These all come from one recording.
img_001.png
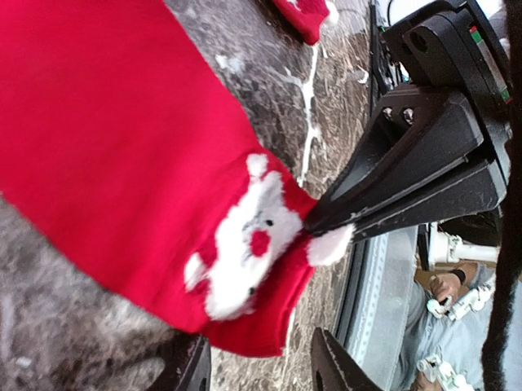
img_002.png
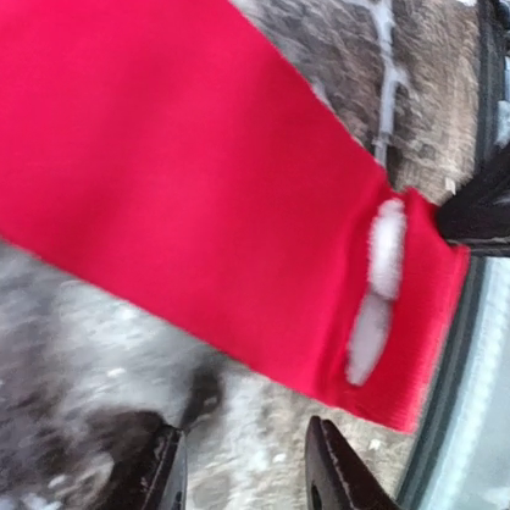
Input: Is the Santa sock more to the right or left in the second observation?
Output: Left.
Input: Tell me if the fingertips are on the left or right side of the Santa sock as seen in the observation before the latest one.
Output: Right.
